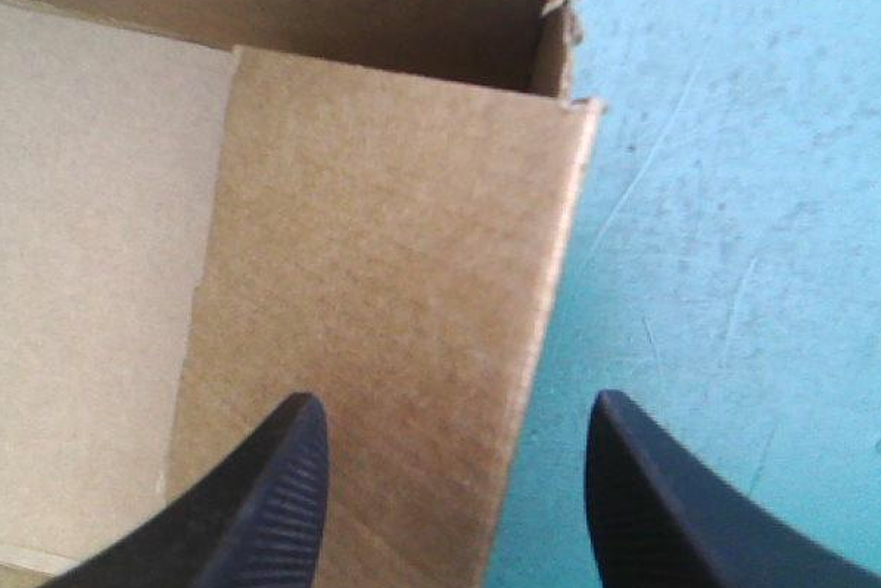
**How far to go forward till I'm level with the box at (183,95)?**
Approx. 120 millimeters.

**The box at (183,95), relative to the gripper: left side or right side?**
Left.

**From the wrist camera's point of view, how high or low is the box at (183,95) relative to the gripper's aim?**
Up by 40 millimeters.

